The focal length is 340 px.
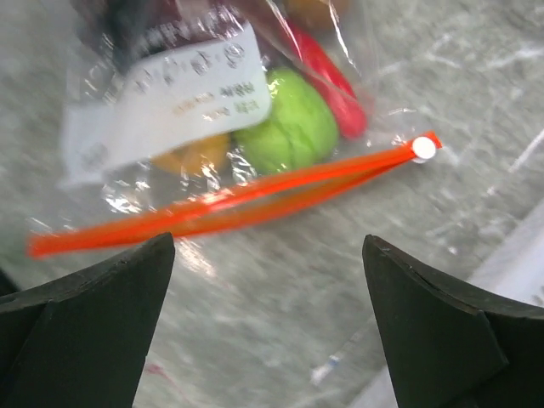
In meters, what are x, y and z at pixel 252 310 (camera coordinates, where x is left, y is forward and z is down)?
(0.020, 0.254, 0.082)

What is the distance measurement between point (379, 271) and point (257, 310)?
5.85 inches

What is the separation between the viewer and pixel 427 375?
0.086 metres

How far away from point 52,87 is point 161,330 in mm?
214

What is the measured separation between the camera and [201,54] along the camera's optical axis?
18.3 cm

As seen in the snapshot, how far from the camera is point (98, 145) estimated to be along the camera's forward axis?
195 millimetres

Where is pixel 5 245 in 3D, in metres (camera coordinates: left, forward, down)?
(0.216, 0.261, 0.034)

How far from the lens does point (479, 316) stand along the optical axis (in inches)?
2.53

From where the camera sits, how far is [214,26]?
0.607 feet

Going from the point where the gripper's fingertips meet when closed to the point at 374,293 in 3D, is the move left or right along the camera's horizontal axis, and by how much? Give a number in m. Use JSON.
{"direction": "right", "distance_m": 0.044}

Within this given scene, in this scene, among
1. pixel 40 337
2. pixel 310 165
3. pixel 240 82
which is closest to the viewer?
pixel 40 337

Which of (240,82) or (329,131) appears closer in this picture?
(240,82)

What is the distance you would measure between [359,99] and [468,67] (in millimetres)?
93

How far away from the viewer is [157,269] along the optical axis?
133 mm

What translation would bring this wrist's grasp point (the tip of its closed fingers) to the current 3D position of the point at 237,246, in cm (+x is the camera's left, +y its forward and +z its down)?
(2.6, 10.9, 1.5)

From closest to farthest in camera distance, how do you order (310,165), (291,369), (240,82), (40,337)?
(40,337) < (240,82) < (310,165) < (291,369)

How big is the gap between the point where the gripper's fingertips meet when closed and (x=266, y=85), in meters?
0.090

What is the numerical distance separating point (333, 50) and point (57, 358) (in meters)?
0.268

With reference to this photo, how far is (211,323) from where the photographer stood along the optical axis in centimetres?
25.4

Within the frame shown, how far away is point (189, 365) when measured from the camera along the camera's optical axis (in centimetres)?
25.1

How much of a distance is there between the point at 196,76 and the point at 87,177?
88mm

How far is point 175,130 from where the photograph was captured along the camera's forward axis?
0.591 ft

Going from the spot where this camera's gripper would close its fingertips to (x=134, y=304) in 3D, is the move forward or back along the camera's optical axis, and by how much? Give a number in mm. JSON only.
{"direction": "back", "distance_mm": 37}

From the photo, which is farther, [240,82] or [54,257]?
[54,257]

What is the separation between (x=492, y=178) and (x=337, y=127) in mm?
133

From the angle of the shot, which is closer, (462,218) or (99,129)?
(99,129)

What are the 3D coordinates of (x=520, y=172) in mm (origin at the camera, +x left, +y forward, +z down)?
(-190, 259, -24)
